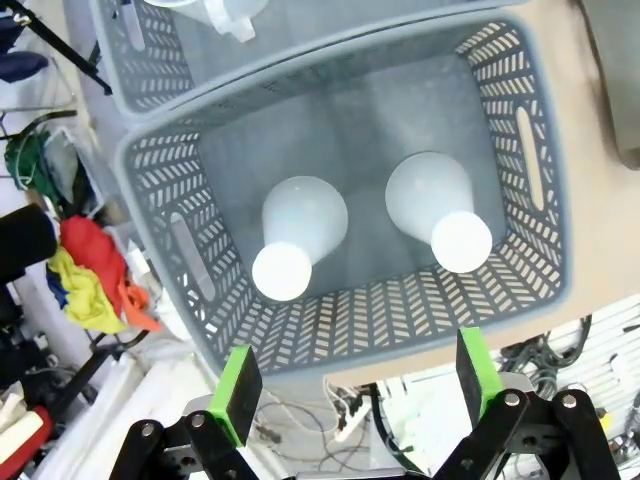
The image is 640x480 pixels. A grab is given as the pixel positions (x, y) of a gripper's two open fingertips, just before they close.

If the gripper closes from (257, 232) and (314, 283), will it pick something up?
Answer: Yes

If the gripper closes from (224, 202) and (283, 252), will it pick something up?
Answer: No

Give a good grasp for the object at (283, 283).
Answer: [[244, 243], [332, 253]]

